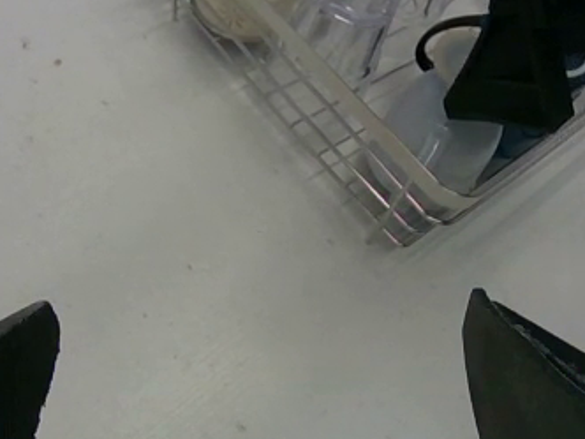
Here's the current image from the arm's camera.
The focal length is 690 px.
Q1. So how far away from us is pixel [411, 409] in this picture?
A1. 16.9 in, roughly.

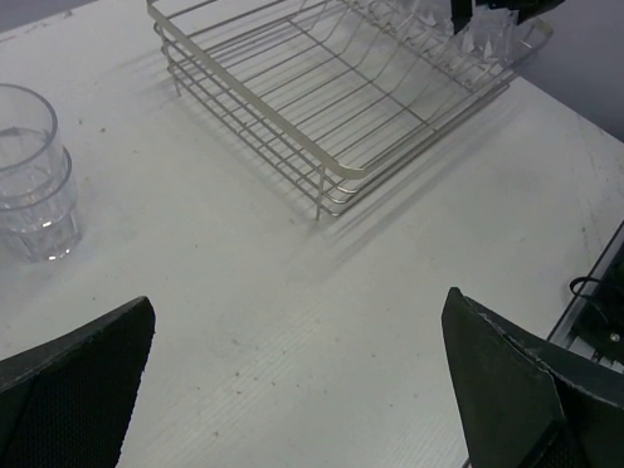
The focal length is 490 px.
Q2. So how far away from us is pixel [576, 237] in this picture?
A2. 22.3 in, roughly.

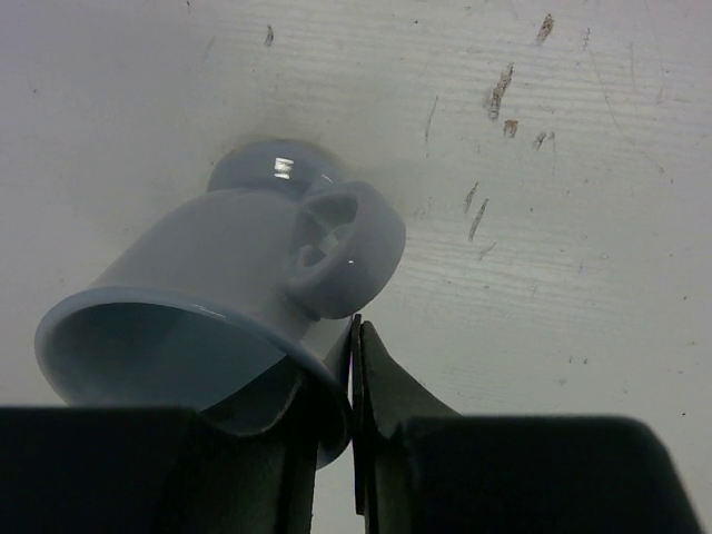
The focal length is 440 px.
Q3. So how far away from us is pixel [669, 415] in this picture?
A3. 9.3 in, roughly.

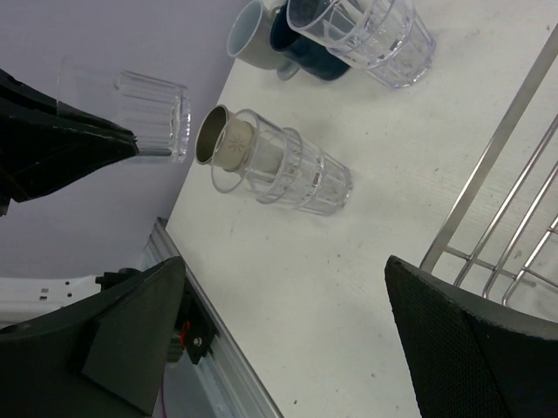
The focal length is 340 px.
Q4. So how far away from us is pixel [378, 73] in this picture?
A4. 13.7 in, roughly.

